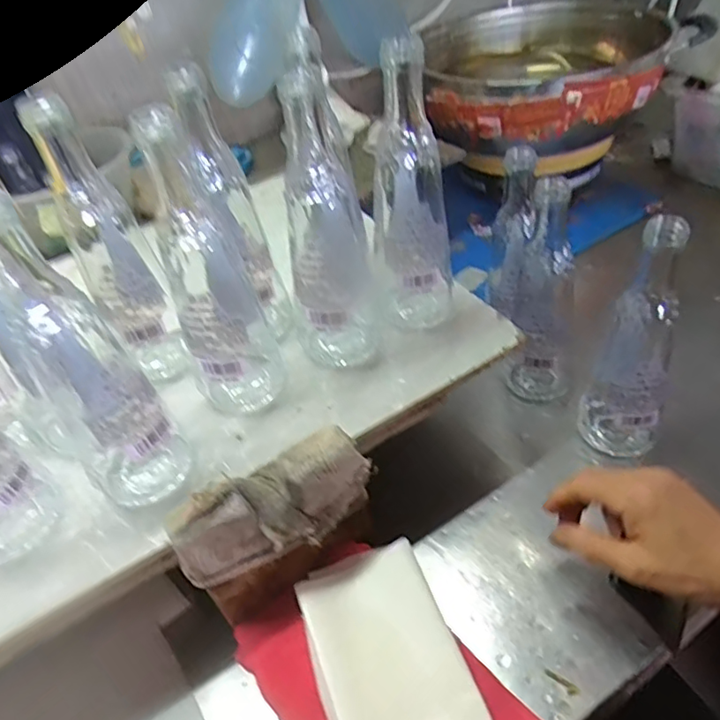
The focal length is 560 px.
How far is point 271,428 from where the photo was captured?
42.0 cm

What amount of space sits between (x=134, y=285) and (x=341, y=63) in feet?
1.402

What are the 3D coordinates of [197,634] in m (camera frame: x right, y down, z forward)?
(-0.122, 0.205, 0.420)

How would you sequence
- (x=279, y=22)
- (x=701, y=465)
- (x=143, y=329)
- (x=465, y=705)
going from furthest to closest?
1. (x=279, y=22)
2. (x=701, y=465)
3. (x=143, y=329)
4. (x=465, y=705)

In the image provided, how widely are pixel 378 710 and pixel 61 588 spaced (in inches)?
8.20

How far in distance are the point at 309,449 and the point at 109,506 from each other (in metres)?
0.144

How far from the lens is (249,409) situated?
1.418 ft

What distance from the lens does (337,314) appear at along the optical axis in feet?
1.369

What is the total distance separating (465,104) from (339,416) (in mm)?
466

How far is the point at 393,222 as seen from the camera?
414 mm

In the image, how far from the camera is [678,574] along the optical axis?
1.110 feet

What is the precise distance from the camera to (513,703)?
1.086ft

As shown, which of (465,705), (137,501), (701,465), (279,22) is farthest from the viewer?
(279,22)

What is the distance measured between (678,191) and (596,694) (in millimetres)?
767

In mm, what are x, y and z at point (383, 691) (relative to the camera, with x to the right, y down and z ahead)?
(14, 200, 340)

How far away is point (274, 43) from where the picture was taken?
2.033 feet

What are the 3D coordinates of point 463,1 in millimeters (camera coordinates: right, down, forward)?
(177, -613, 963)

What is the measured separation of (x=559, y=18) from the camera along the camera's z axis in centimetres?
76.0

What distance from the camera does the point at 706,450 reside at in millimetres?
477

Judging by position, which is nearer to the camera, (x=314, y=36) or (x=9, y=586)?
(x=9, y=586)

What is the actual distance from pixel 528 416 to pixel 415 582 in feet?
0.808

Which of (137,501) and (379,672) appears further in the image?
(137,501)

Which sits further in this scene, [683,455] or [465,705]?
[683,455]
